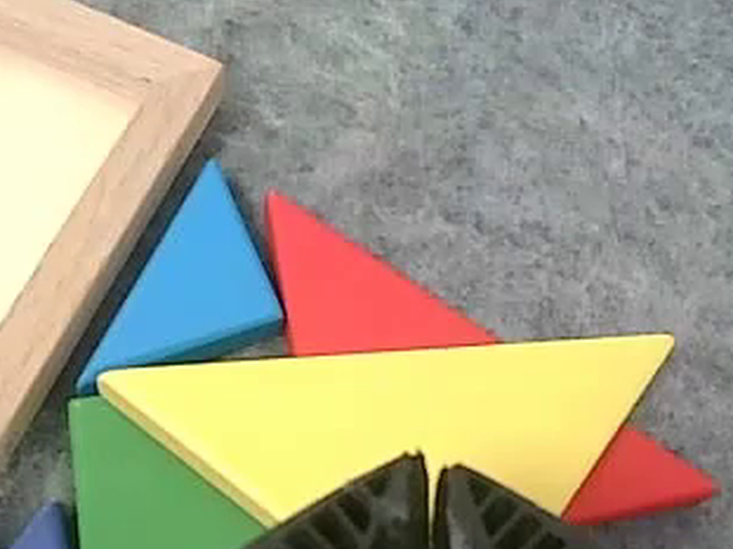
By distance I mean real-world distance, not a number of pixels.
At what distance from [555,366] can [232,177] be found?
7.2 cm

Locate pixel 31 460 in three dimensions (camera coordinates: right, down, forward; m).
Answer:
(-0.055, 0.031, 0.184)

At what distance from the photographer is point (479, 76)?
0.23 meters

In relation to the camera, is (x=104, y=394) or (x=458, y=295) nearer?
(x=104, y=394)

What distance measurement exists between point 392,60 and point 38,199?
7.6cm

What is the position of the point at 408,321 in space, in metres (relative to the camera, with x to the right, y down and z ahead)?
(0.008, 0.009, 0.193)

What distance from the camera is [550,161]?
219 millimetres

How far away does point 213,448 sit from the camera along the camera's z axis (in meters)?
0.17

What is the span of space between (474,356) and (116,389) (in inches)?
2.36

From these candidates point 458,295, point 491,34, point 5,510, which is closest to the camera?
point 5,510

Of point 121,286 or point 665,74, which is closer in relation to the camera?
point 121,286

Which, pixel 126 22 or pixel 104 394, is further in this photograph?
pixel 126 22

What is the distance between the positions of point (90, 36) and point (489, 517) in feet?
0.43

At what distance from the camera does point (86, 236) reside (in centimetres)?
19.2

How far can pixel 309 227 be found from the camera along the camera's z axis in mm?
200

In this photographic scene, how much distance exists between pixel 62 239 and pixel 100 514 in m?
0.05

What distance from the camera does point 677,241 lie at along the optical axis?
0.21 metres

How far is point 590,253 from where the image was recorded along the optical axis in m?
0.21

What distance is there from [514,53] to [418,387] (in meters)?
0.09

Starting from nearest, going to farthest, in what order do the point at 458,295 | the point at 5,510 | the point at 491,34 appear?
the point at 5,510 → the point at 458,295 → the point at 491,34

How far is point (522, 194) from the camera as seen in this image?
21.5 cm

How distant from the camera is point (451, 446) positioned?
17.9 cm

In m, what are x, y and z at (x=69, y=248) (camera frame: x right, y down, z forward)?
(-0.051, -0.005, 0.191)
